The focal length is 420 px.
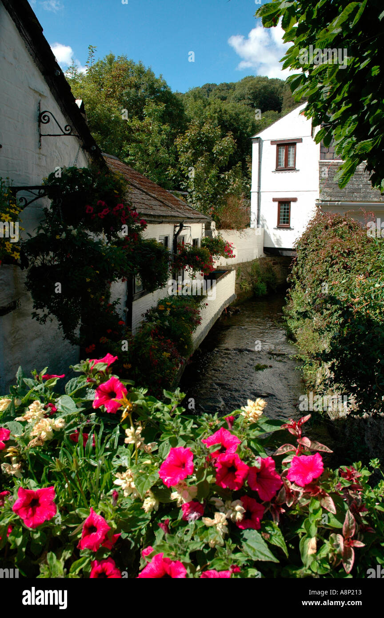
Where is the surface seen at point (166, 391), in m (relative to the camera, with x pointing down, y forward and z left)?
(0.48, 2.41, 0.15)

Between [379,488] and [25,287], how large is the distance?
166 inches

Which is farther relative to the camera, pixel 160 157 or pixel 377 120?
pixel 160 157

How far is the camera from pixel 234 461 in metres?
1.84

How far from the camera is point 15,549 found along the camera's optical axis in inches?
86.3

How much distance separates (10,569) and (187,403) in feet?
22.6

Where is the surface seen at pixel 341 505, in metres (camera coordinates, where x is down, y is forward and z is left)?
(0.89, 1.89, -0.68)

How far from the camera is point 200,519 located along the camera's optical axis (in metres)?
1.90

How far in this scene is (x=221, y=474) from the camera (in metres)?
1.83

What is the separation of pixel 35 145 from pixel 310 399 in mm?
7197

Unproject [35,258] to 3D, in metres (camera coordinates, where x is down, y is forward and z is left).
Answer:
(-0.56, 4.68, 1.76)

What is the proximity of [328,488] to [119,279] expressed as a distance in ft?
22.6

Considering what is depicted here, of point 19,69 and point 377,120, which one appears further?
point 19,69

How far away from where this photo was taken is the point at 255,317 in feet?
57.1

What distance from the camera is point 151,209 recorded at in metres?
9.95

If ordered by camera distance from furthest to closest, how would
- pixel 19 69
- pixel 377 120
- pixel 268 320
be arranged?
1. pixel 268 320
2. pixel 19 69
3. pixel 377 120

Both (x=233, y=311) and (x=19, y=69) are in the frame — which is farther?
(x=233, y=311)

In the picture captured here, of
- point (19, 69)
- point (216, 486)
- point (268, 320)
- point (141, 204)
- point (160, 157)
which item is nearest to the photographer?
point (216, 486)

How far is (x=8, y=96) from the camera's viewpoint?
4.56 m

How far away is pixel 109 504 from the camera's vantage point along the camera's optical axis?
1979mm

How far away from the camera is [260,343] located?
546 inches

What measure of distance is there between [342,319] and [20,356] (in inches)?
166

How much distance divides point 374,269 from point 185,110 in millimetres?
30454
